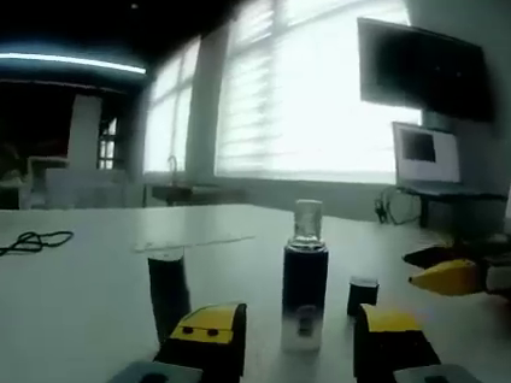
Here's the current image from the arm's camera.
What's the bottle located at (305, 267)'s width? Roughly is fine. -> 29 mm
What's the depth to the bottle located at (305, 267)? Roughly is fine. -> 162 mm
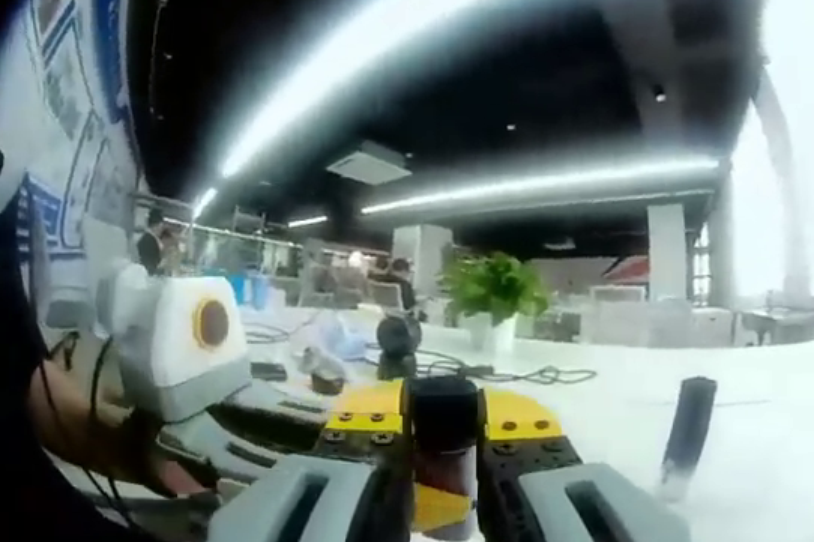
What's the potted plant's width? Roughly is fine. -> 262 mm
What's the depth to the potted plant? Roughly is fine. -> 899 mm
